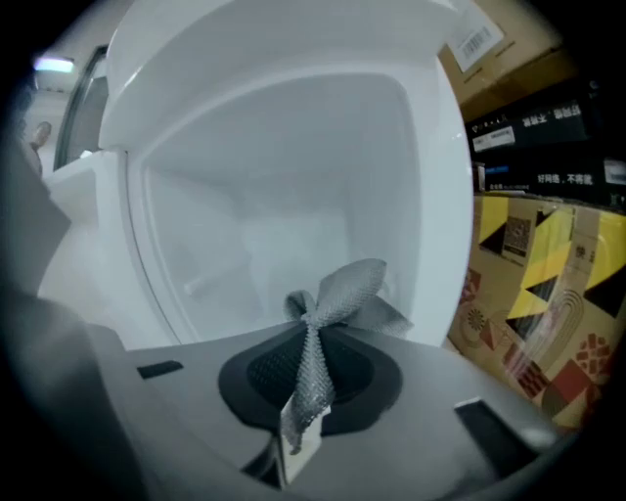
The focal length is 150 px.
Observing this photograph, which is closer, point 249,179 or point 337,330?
point 337,330

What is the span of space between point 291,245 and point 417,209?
0.196 meters

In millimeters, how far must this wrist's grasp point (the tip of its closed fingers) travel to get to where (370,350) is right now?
57

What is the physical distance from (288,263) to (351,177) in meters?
0.175

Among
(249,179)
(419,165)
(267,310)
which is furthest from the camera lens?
(267,310)

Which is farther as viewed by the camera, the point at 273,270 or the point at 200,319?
the point at 273,270

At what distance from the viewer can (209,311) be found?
16.5 centimetres

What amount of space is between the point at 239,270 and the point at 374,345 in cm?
23.2

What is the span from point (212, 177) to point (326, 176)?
0.551 ft

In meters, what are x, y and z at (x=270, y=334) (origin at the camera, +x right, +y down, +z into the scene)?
(-0.026, 0.050, 0.077)

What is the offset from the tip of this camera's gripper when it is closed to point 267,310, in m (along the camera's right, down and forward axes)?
(-0.089, 0.074, 0.176)

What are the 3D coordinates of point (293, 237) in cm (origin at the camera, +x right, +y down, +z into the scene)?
(-3.4, -1.9, 24.5)

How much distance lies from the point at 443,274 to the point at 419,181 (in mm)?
71

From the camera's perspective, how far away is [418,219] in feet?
0.279

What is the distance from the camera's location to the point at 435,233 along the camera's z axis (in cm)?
8.1

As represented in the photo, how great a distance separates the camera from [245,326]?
228mm

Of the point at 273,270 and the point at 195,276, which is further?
the point at 273,270

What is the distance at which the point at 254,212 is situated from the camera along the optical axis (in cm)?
23.8

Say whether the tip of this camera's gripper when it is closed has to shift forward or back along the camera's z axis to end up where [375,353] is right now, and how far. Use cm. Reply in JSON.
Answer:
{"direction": "back", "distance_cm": 4.7}

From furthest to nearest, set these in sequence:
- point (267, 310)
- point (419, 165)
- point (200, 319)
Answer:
1. point (267, 310)
2. point (200, 319)
3. point (419, 165)

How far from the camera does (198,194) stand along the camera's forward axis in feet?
0.534

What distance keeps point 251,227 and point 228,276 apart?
0.300ft

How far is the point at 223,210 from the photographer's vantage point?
209 mm

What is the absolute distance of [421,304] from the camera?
0.329 ft

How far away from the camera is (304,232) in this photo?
24.1 centimetres

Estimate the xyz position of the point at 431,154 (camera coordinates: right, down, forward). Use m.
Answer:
(0.071, -0.058, 0.067)

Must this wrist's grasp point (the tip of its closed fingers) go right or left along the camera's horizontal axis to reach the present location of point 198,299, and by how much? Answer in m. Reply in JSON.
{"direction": "left", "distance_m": 0.138}
